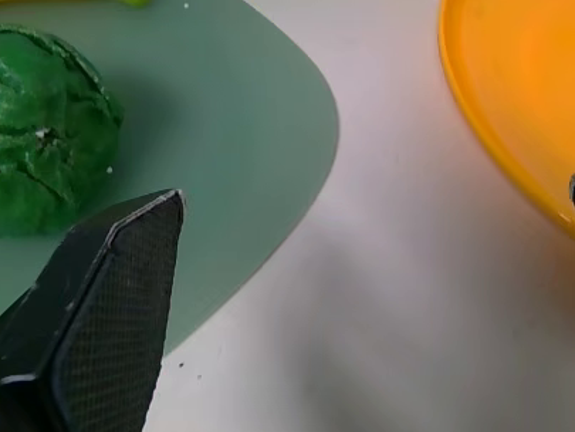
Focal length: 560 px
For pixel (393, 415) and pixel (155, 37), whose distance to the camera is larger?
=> Pixel (155, 37).
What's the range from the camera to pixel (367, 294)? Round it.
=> 16 cm.
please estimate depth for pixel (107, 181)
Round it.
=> 18 cm.
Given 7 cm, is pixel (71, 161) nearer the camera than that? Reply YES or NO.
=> NO.
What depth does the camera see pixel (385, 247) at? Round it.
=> 17 cm.
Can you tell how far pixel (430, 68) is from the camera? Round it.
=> 21 cm.
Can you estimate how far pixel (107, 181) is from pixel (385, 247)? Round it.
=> 9 cm.
